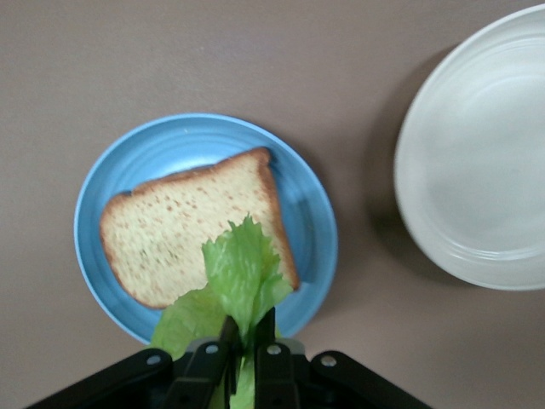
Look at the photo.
Say which is more distant from the camera: the crinkly green lettuce leaf near (x=241, y=277) or the spot at pixel (x=52, y=336). spot at pixel (x=52, y=336)
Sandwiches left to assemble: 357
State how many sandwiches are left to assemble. There are 357 sandwiches left to assemble.
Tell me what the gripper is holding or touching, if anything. It is holding a green lettuce leaf.
Distance of the crinkly green lettuce leaf near (x=241, y=277) relative to the spot at pixel (x=298, y=382)? Give it in millimeters. 54
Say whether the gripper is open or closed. The gripper is closed.
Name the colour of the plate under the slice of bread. Blue.
